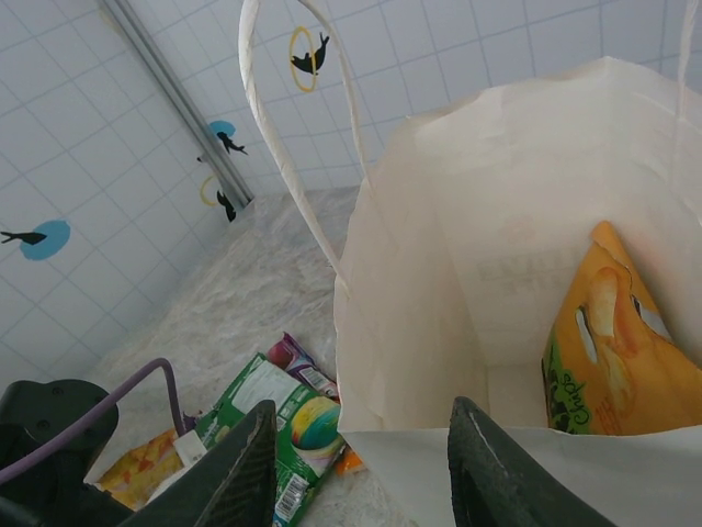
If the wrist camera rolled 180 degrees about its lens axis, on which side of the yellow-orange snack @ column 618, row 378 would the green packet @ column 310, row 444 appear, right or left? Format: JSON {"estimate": "right"}
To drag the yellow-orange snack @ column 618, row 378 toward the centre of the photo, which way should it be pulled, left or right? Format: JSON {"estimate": "left"}
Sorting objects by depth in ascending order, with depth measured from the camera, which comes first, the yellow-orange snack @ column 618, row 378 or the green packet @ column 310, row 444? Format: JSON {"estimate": "the yellow-orange snack"}
